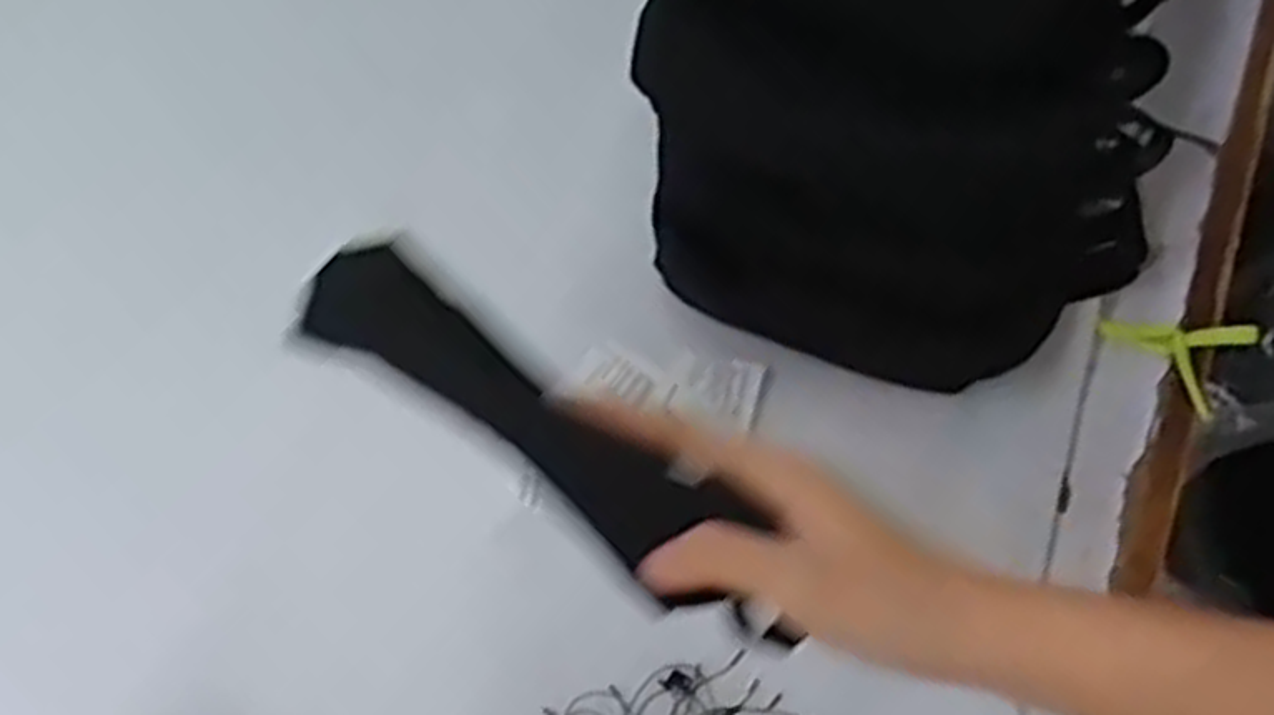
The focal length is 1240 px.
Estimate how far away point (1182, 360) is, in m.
0.575
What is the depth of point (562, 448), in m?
0.399
